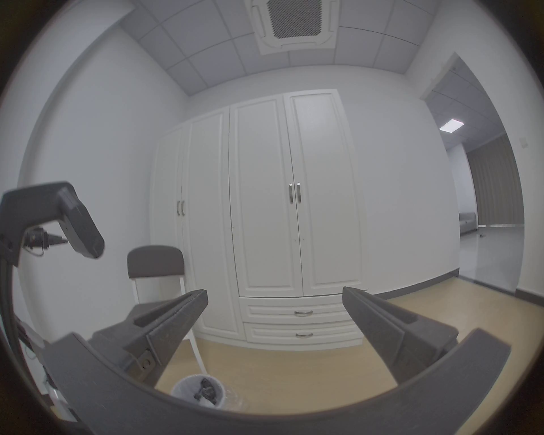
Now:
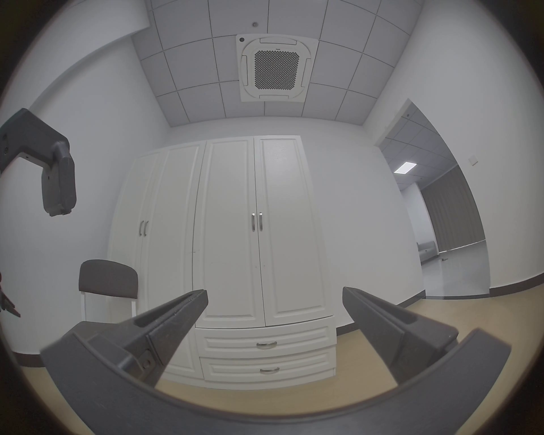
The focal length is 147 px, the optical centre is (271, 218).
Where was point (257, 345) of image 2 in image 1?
[294, 313]
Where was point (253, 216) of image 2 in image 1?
[290, 186]
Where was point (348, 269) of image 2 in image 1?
[386, 238]
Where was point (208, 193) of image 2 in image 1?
[241, 165]
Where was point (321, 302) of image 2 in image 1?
[358, 277]
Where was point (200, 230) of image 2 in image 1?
[237, 205]
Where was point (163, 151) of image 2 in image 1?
[185, 125]
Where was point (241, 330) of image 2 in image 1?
[280, 299]
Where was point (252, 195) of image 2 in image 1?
[288, 164]
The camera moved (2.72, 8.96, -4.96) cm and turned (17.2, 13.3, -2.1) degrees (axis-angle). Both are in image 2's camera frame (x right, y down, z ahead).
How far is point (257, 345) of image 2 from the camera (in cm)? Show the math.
Same point in image 1: (294, 313)
Lens distortion: too large to triangulate
Depth by eye ≈ 63.3 cm
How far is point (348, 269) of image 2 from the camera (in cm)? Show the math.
Same point in image 1: (386, 238)
Lens distortion: too large to triangulate
Depth by eye ≈ 133.5 cm
